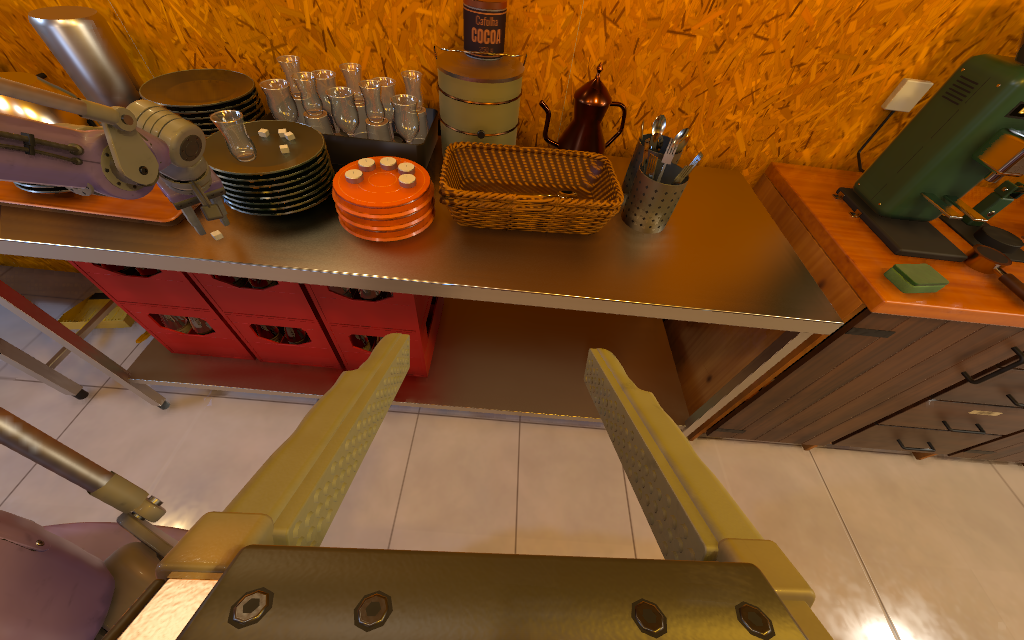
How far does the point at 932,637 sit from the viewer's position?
1161 mm

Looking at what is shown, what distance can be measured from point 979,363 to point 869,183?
55.9cm

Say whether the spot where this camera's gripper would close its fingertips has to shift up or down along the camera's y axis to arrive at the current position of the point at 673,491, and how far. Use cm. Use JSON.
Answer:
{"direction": "down", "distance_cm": 2.4}

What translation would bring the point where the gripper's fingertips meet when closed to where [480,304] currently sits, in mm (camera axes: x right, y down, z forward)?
(-131, -85, 1409)

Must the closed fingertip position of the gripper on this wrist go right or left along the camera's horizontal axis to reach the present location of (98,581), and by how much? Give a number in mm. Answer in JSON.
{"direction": "left", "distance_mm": 247}

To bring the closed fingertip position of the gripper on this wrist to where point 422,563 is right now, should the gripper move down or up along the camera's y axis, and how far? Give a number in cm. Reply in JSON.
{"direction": "down", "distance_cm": 1.9}

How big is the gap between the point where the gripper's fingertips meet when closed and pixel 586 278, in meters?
0.669

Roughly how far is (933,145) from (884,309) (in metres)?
0.418

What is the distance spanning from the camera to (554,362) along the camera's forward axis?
4.669ft

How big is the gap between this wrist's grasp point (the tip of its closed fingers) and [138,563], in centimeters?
29.2

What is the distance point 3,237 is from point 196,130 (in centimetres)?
58.3

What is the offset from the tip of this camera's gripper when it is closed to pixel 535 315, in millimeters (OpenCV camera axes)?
(107, -37, 1399)

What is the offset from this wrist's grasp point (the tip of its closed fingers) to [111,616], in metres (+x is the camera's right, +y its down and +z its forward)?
(-0.238, 0.163, 0.053)

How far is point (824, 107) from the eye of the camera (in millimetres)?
1056

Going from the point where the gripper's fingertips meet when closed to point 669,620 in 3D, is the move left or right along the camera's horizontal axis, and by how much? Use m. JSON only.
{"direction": "right", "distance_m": 0.027}

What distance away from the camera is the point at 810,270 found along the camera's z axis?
3.249 feet

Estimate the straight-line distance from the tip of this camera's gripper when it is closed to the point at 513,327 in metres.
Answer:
1.346

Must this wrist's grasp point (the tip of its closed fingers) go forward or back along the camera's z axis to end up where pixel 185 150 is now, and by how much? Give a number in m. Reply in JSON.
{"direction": "forward", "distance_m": 0.368}

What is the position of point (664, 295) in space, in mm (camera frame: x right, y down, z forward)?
(334, -54, 794)

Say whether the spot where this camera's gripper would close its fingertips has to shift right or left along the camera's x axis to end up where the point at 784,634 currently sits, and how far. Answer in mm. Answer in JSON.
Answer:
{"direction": "right", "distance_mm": 43}
